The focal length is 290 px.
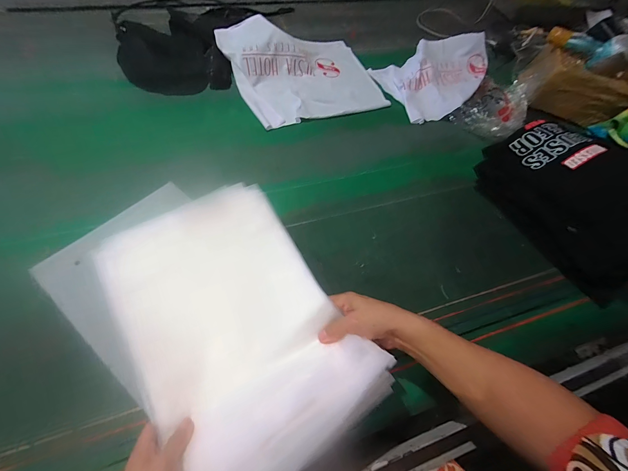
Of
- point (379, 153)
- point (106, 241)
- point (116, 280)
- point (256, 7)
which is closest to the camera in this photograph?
point (116, 280)

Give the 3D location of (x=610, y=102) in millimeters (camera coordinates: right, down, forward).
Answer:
(690, -310, 674)

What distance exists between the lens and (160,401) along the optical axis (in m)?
0.35

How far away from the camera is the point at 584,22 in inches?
40.11

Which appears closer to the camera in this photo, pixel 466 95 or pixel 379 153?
pixel 379 153

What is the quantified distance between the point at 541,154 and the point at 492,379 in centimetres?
44.0

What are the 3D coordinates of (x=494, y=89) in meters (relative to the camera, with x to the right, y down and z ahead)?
(0.456, -0.370, 0.733)

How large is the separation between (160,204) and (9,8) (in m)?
0.92

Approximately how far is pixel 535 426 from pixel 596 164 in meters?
0.45

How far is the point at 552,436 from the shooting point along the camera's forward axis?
0.930ft

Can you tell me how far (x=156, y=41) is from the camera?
26.89 inches

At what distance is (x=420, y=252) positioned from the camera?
514 millimetres

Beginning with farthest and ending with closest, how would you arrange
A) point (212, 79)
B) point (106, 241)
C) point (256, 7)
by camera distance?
1. point (256, 7)
2. point (212, 79)
3. point (106, 241)

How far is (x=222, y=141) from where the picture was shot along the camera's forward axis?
62.6 cm

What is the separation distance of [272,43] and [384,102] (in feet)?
1.03

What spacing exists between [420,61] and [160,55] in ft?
2.10

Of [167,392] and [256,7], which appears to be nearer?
[167,392]

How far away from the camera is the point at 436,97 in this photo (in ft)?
2.38

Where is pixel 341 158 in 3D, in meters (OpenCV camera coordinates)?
(0.059, -0.167, 0.624)

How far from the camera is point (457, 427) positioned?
383 mm

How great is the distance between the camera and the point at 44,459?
0.34 m

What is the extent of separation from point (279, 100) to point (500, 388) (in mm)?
684
